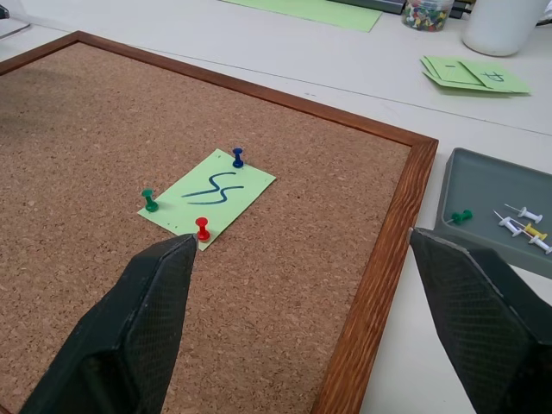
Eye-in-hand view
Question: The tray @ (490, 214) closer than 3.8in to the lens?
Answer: No

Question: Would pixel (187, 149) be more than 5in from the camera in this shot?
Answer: Yes

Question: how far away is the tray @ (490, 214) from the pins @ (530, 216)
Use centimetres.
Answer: Roughly 2.6cm in a straight line.

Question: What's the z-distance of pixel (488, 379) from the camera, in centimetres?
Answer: About 6.7cm.

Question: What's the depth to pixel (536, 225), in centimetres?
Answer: Its depth is about 22.1cm.

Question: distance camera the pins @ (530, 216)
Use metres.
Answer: It's about 0.223m away.

